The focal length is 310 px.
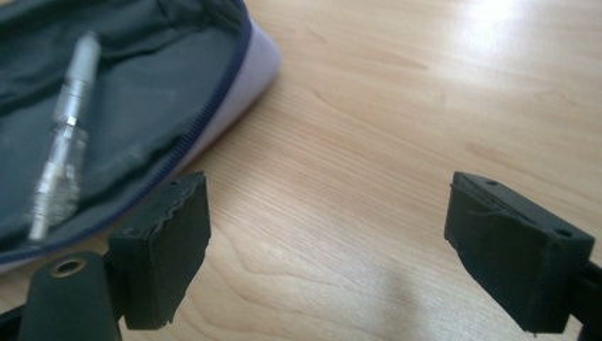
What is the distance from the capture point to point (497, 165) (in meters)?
0.157

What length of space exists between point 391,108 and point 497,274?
0.405 feet

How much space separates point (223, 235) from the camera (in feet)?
0.470

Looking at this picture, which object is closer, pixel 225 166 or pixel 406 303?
pixel 406 303

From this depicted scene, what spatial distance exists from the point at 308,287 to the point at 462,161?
0.101m

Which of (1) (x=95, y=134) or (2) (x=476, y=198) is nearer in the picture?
(2) (x=476, y=198)

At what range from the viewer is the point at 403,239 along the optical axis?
0.454ft

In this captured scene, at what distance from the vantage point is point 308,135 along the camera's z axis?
173 millimetres

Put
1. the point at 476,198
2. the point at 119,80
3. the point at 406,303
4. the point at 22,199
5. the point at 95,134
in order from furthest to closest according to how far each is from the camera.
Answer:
the point at 119,80 → the point at 95,134 → the point at 22,199 → the point at 406,303 → the point at 476,198

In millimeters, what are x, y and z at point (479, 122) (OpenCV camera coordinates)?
(100, -26, 172)

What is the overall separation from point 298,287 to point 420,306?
50mm

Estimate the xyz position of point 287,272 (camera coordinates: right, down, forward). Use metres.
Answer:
(-0.006, 0.044, 0.133)

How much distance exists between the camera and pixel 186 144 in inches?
5.16

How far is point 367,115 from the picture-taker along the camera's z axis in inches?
7.04

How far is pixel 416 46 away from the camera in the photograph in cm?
21.0

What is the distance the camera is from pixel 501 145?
0.163 m

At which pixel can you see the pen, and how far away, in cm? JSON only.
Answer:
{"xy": [64, 134], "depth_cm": 14.9}

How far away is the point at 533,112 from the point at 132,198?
0.693 feet
